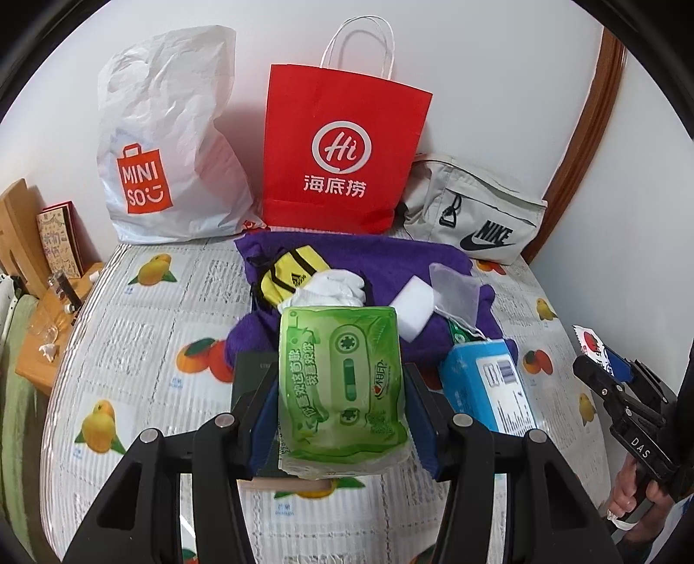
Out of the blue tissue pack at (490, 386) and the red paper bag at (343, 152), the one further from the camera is the red paper bag.
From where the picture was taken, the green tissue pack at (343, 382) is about 10.5 cm away.
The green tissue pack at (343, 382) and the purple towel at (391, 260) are 34.6 cm apart.
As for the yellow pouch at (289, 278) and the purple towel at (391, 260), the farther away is the purple towel.
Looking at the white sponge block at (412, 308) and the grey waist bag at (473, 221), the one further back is the grey waist bag.
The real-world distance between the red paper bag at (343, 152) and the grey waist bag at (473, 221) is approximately 26.6 cm.
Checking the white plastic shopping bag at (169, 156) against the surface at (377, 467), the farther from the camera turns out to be the white plastic shopping bag at (169, 156).
